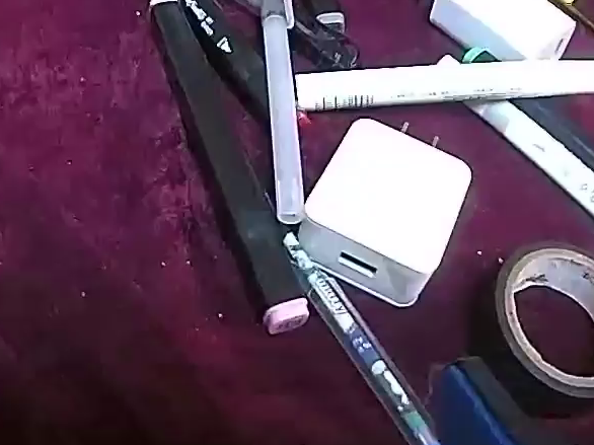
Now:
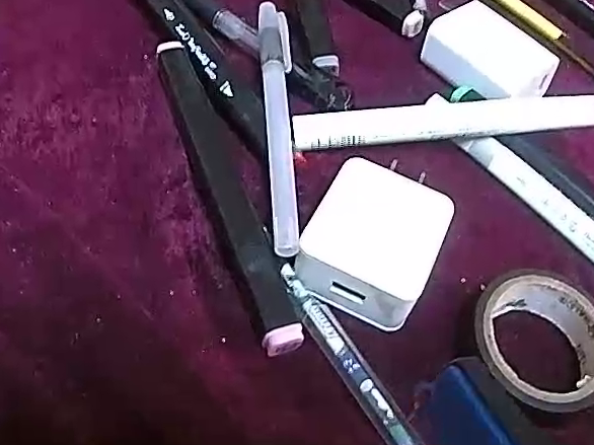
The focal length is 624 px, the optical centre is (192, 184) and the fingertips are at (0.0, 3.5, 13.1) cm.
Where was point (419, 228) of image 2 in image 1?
[433, 195]
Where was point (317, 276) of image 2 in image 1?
[324, 245]
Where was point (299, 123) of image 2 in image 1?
[303, 81]
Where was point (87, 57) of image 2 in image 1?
[76, 16]
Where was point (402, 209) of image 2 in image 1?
[415, 173]
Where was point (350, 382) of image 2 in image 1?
[360, 363]
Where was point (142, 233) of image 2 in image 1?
[131, 199]
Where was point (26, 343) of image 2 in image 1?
[3, 318]
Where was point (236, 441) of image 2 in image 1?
[225, 427]
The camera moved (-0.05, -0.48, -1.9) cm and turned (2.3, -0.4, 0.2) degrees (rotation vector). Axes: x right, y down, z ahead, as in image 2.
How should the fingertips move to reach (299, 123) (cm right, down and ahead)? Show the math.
Same point in image 1: (303, 81)
Lens distortion: too large to triangulate
Estimated depth ≈ 25.3 cm
Right of the camera = (x − centre x) × depth ÷ focal length = (299 − 192) × 25.3 ÷ 624 = 4.3 cm
Down from the camera = (y − centre y) × depth ÷ focal length = (123 − 184) × 25.3 ÷ 624 = -2.5 cm
Offset = (right, down, depth) − fingertips = (4.3, -2.5, 25.3) − (0.0, 3.5, 13.1) = (4.3, -6.0, 12.2) cm
Between the fingers? no
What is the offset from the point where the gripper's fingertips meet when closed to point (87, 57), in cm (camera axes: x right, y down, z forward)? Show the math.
Same point in image 1: (76, 16)
Lens distortion: too large to triangulate
Estimated depth ≈ 30.0 cm
Right of the camera ≈ -5.2 cm
Down from the camera ≈ -6.3 cm
Offset = (right, down, depth) − fingertips = (-5.2, -6.3, 30.0) − (0.0, 3.5, 13.1) = (-5.2, -9.8, 16.9) cm
Between the fingers? no
